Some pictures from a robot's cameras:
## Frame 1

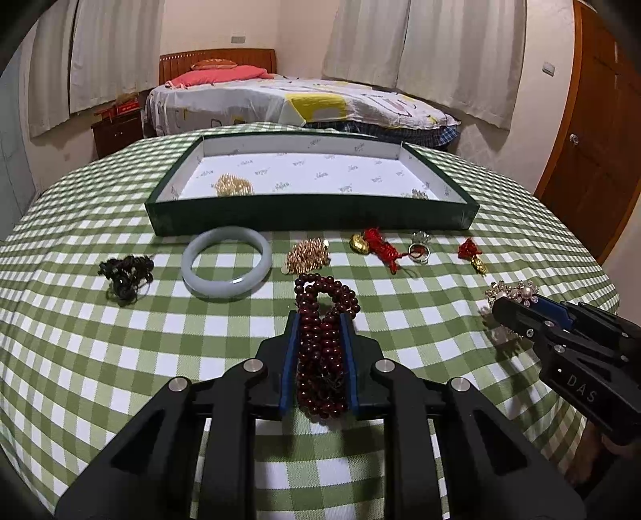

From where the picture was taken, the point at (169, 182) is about 8 inches away.
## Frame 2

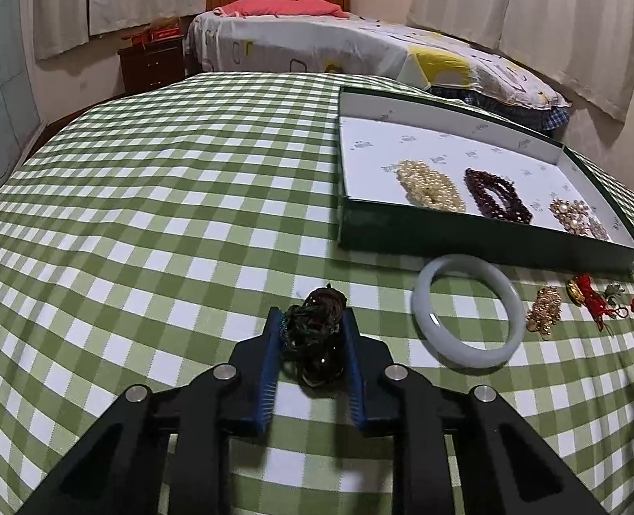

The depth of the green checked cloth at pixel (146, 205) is 7 inches.
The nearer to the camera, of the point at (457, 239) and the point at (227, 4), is the point at (457, 239).
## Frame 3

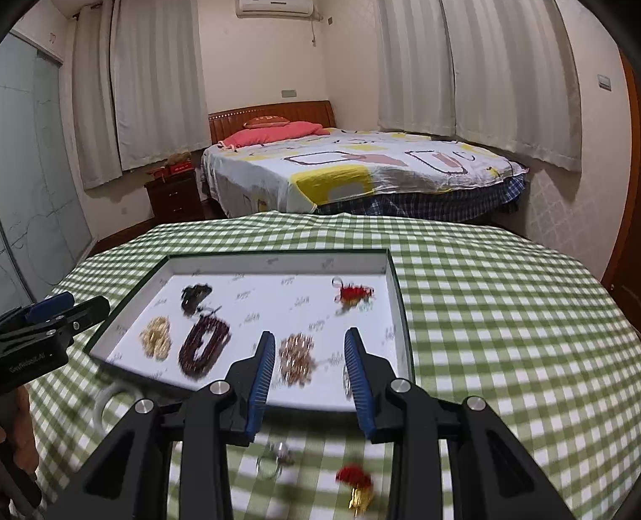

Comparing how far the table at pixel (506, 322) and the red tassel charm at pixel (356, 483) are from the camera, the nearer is the red tassel charm.
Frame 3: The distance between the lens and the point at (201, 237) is 19 inches.
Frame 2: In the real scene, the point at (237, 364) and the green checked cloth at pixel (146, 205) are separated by 6 inches, point to point.
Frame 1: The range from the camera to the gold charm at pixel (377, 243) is 8 inches.
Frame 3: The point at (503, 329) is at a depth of 9 inches.
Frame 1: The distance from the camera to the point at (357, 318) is 6 inches.
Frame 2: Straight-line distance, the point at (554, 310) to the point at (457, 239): 3 inches.
